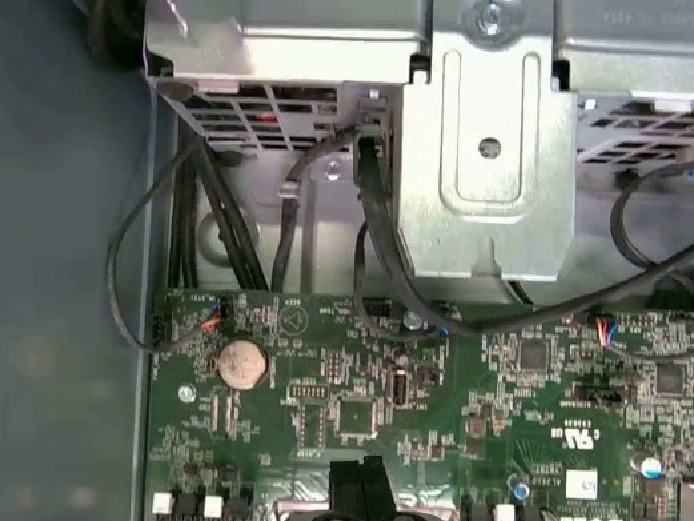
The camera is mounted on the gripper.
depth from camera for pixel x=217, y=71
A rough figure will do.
6 inches
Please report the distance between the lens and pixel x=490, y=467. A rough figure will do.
9 inches
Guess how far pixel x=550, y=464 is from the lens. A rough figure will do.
9 inches
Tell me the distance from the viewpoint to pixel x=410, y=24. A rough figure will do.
6 inches
